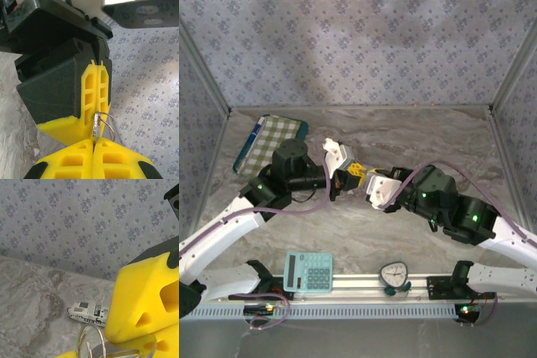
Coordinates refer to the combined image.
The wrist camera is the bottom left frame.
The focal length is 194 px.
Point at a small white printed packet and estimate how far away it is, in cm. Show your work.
Pixel: (88, 311)
Edge pixels: (84, 322), (89, 302)
Span in pixels = √((89 − 84)² + (322 − 302)²) = 21 px
Real span ≈ 5.9 cm
Depth = focal length × real span / span in pixels = 194 × 5.9 / 21 = 54.5 cm
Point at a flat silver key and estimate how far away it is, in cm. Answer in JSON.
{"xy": [129, 357], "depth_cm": 6.6}
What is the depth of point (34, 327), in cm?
51.9
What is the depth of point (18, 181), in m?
0.652
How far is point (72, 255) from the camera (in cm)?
76.9
